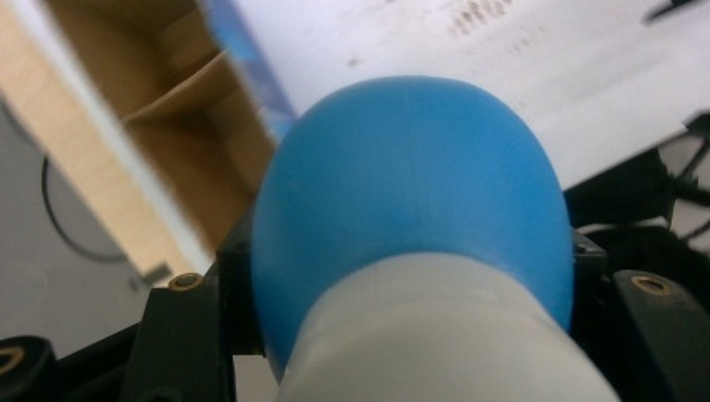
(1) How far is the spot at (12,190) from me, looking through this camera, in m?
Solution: ~1.126 m
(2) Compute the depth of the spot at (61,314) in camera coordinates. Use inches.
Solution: ~48.9 in
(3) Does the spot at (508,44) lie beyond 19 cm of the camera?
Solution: yep
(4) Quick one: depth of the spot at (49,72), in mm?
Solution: ~423 mm
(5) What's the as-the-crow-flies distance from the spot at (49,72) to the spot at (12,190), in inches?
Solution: ~39.6 in
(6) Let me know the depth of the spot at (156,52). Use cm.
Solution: ~38.9 cm
